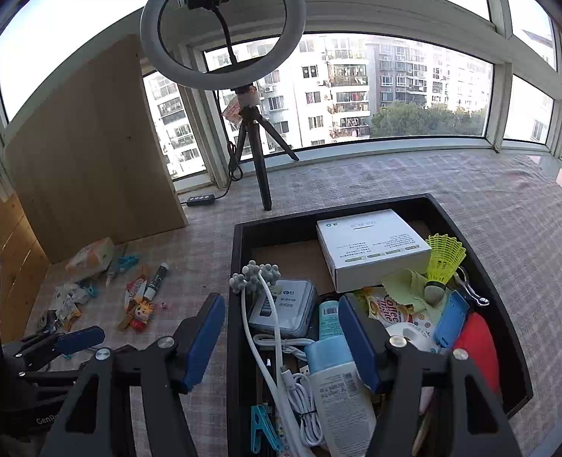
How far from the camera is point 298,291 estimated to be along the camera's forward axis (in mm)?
254

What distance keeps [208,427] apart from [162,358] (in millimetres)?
213

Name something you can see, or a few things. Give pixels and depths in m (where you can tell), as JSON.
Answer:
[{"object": "lotion tube", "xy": [340, 395], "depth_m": 0.148}, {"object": "white cable", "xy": [266, 341]}, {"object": "yellow shuttlecock", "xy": [444, 258], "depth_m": 0.222}, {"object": "white box", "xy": [370, 247], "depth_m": 0.250}, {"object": "red pouch", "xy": [477, 347]}, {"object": "teal clip", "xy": [263, 426], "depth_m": 0.157}]

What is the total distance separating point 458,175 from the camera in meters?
0.423

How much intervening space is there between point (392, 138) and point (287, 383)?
598 millimetres

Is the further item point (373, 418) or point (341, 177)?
point (341, 177)

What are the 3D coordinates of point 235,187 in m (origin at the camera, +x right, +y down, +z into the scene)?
(-0.102, -0.093, 0.508)

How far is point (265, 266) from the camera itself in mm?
248

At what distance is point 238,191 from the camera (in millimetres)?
492

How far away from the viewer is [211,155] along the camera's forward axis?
1.495 feet

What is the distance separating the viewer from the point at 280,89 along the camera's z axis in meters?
0.454

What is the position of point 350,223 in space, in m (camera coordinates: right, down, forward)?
(0.096, -0.007, 0.309)

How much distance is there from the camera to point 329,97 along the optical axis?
0.470 metres

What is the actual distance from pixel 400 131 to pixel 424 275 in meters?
0.456

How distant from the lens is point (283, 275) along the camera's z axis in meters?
0.315

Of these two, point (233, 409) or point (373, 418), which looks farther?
point (233, 409)

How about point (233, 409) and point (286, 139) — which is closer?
point (233, 409)

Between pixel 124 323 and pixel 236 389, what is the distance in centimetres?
23.0
